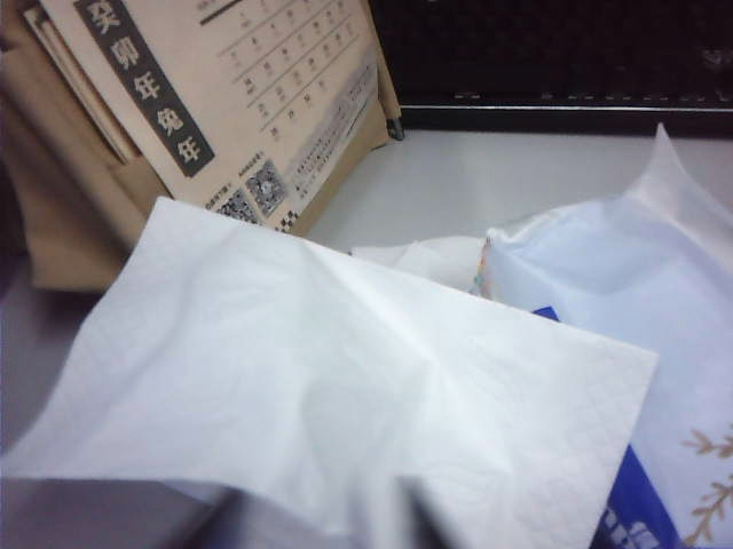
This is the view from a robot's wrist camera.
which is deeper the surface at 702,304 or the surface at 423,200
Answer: the surface at 423,200
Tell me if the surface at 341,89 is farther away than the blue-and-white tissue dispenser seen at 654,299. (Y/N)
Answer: Y
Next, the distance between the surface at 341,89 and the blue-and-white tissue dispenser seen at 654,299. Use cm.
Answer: 18.6 centimetres
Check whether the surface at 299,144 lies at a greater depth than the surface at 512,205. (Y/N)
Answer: N
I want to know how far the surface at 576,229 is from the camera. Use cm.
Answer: 17.0 centimetres
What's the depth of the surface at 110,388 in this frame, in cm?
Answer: 16.3 centimetres
